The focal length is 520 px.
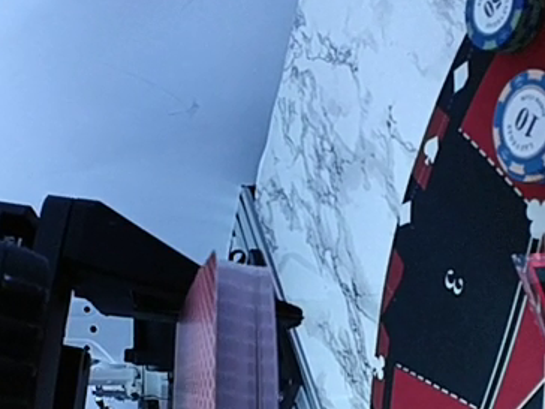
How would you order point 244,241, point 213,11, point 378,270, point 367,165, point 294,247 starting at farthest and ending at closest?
point 244,241, point 213,11, point 294,247, point 367,165, point 378,270

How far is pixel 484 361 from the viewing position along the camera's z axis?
20.7 cm

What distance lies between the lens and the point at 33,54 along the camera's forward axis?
0.535 metres

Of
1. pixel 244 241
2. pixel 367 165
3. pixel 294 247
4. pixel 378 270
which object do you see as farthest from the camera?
pixel 244 241

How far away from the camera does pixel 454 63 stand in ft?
0.803

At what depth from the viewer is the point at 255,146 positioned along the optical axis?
0.663m

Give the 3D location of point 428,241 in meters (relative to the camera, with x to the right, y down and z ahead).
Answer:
(0.081, 0.019, 0.260)

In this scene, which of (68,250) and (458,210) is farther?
(458,210)

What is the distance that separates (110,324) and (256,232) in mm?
226

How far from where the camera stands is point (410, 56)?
0.291 metres

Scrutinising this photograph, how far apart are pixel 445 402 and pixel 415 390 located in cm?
2.7

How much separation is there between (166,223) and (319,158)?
1.156 ft

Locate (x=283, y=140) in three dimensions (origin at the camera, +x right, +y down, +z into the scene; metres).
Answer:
(0.011, -0.066, 0.527)

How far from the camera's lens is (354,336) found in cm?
34.1

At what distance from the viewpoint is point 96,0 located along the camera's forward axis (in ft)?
1.680

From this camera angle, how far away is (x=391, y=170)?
1.015ft

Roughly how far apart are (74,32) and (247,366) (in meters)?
0.529

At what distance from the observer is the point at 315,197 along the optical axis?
0.428 meters

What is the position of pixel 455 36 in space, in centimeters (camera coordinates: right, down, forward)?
(9.5, -8.7, 24.7)

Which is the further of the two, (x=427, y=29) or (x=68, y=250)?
(x=427, y=29)

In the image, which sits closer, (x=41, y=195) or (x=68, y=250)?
(x=68, y=250)

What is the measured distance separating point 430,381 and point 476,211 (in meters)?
0.091

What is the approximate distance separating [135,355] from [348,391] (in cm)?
20.4
